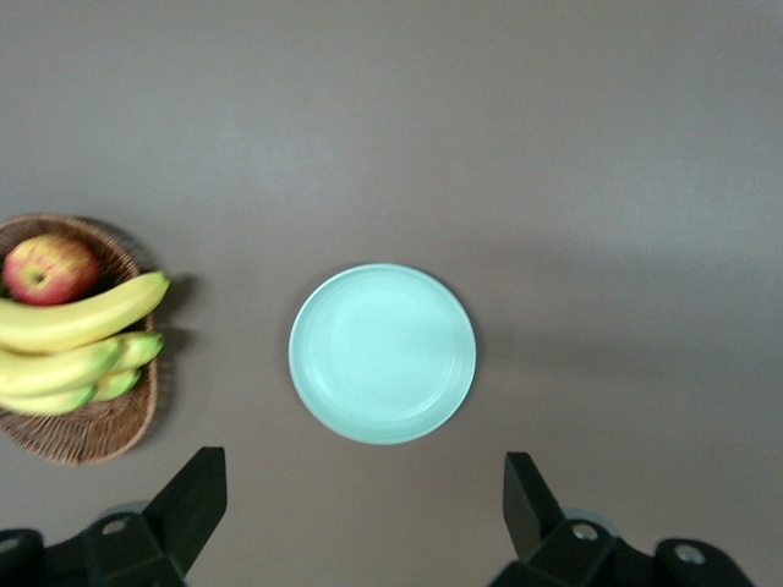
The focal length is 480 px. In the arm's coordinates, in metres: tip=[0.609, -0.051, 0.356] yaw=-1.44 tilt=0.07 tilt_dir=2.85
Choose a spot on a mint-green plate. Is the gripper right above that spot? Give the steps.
Mint-green plate: pixel (382, 345)
Where the gripper would land: (395, 306)
Error right in the picture ~ -0.016 m
Error up in the picture ~ -0.043 m
Picture right, in the arm's axes = (cos(yaw), sin(yaw)) = (cos(-1.44), sin(-1.44)) = (0.130, -0.991)
Picture up, in the arm's axes = (-sin(yaw), cos(yaw)) = (0.991, 0.130)
Move = error right * picture right + error up * picture up = -0.016 * (0.130, -0.991) + (-0.043) * (0.991, 0.130) = (-0.045, 0.010) m
Goal = tip + move = (0.609, -0.051) + (-0.045, 0.010) = (0.564, -0.041) m
Length of the move = sqrt((-0.045)**2 + 0.010**2) = 0.046 m
Lined up (within 0.02 m)? 0.046 >= 0.02, so no
